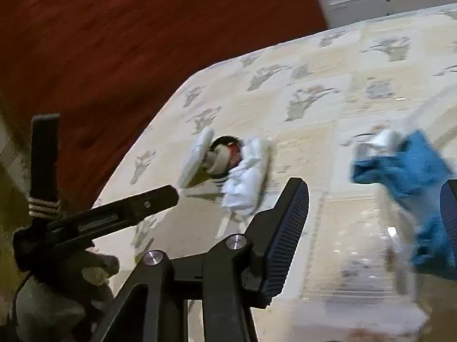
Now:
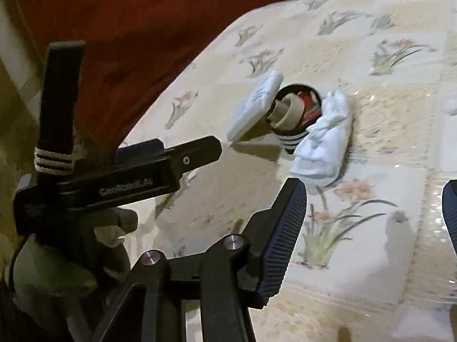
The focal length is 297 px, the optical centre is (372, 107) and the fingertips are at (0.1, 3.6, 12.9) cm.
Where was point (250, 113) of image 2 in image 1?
[190, 163]
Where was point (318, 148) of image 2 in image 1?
[238, 185]
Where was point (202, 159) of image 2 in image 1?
[161, 204]
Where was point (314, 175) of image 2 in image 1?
[238, 207]
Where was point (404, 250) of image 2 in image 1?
[302, 258]
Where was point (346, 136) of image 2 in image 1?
[261, 174]
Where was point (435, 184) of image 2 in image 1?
[326, 204]
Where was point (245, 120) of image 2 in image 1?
[187, 170]
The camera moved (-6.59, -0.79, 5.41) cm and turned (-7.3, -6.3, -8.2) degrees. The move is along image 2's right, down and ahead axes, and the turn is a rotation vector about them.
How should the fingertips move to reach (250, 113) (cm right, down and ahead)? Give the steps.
In image 1: (190, 163)
Lens distortion: too large to triangulate
Depth by eye: about 25.7 cm
Right of the camera: about -11.2 cm
Down from the camera: about 0.5 cm
Offset = (right, down, depth) - fingertips = (-11.2, 0.5, 25.7) - (0.1, 3.6, 12.9) = (-11.3, -3.1, 12.8) cm
Would the fingertips close on that exact spot? no
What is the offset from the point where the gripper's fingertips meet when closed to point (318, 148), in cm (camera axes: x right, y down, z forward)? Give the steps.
In image 1: (238, 185)
Lens distortion: too large to triangulate
Depth by eye: about 22.8 cm
Right of the camera: about -4.3 cm
Down from the camera: about 3.2 cm
Offset = (right, down, depth) - fingertips = (-4.3, 3.2, 22.8) - (0.1, 3.6, 12.9) = (-4.4, -0.4, 9.9) cm
Would the fingertips close on that exact spot? no
